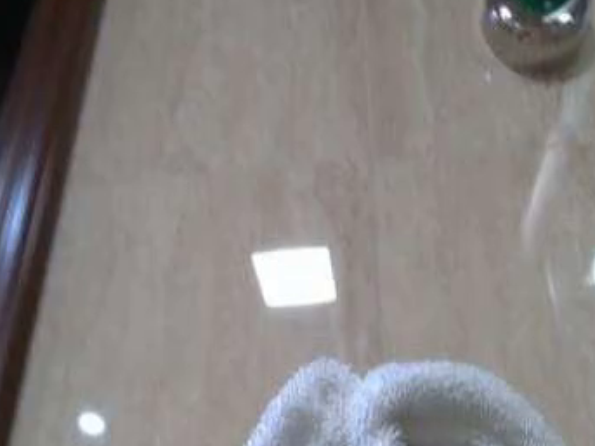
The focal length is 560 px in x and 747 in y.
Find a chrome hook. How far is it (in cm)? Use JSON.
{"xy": [535, 13], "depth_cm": 40.9}
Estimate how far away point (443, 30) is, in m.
0.444
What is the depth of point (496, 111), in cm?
40.9
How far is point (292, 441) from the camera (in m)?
0.204
